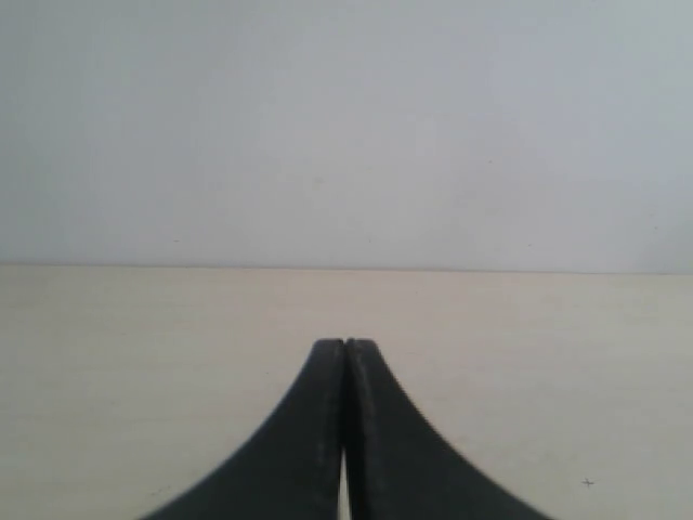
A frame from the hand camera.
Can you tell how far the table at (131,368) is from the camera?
About 480 mm.
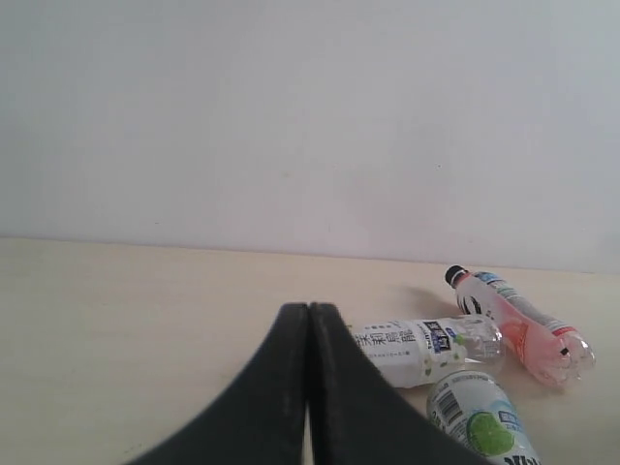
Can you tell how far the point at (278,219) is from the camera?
About 702 mm.
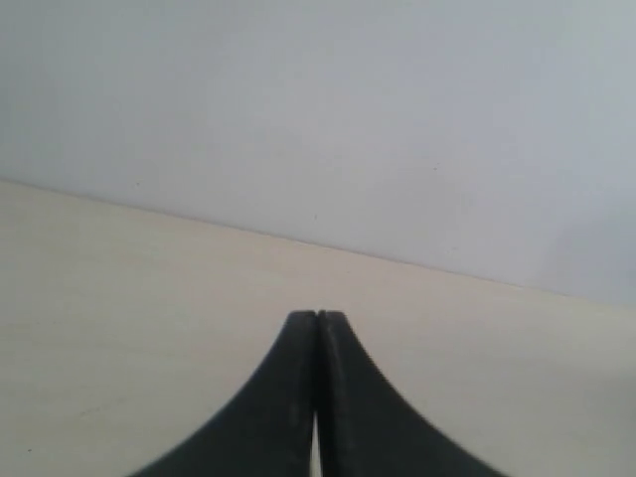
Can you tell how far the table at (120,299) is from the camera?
About 480 mm.
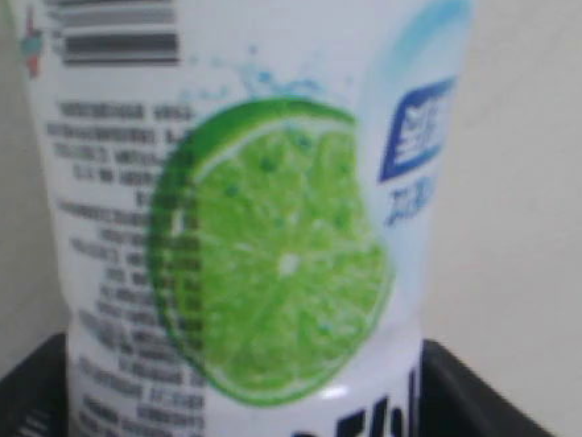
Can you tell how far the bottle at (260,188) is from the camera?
About 80 mm.
